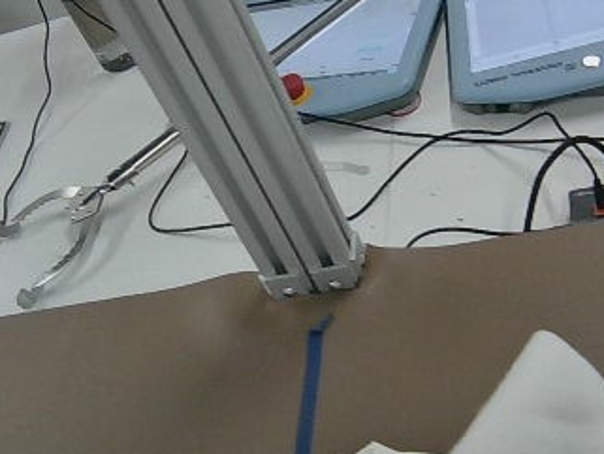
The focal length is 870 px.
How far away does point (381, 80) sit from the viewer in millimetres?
859

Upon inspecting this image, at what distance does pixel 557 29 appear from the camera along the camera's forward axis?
813mm

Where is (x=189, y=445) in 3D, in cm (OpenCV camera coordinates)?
(-7.0, 13.4, 54.2)

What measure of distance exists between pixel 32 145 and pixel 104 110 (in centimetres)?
10.0

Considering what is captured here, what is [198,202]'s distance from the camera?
0.88 meters

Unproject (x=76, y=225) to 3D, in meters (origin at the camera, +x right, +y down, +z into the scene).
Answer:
(-0.242, -0.002, 0.931)

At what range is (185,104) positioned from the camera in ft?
1.56

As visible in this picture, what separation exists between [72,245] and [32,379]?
296 mm

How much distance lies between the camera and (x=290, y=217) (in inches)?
21.14

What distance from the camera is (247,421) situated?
539 mm

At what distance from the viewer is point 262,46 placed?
0.47m

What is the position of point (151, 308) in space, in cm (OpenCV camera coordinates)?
(-11.0, 5.9, 63.8)

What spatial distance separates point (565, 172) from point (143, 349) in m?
0.37

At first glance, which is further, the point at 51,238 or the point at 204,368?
the point at 51,238

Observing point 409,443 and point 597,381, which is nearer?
point 597,381

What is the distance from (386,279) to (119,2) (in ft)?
0.82

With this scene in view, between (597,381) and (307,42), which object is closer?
(597,381)

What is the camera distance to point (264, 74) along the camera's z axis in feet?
1.54

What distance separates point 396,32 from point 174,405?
499 mm

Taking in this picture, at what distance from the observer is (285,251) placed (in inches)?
21.99

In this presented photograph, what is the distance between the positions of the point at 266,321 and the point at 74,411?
145 mm

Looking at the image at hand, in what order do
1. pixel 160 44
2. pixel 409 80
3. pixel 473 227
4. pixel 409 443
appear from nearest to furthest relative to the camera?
1. pixel 160 44
2. pixel 409 443
3. pixel 473 227
4. pixel 409 80

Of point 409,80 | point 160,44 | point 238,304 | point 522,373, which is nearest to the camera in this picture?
point 522,373
